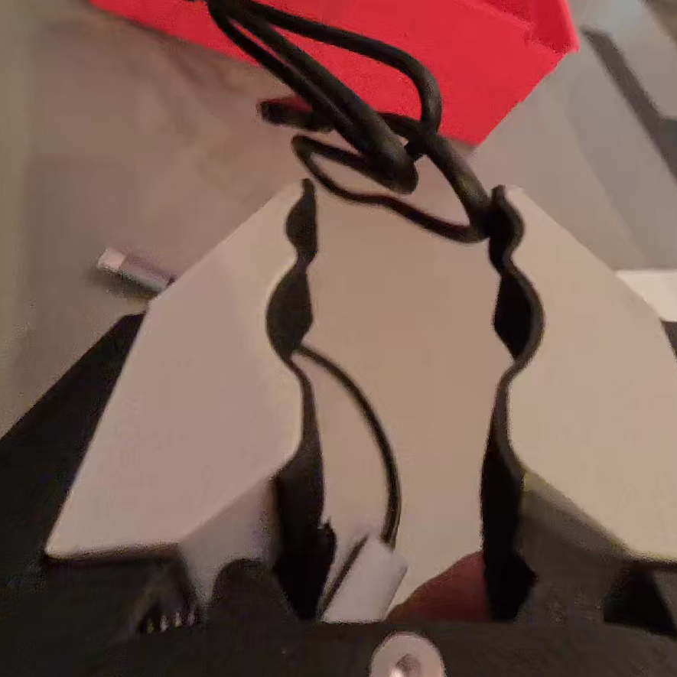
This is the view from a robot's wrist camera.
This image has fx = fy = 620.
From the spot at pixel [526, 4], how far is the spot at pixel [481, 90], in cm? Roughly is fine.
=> Estimated: 9 cm.
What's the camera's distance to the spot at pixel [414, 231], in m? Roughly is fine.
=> I'd say 0.36 m.
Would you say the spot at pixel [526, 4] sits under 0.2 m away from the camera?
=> No.
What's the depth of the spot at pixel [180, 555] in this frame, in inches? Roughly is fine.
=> Depth: 3 in.
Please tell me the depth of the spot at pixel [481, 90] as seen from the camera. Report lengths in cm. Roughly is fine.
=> Depth: 38 cm.
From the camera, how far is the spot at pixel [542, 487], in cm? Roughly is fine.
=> Maybe 7 cm.
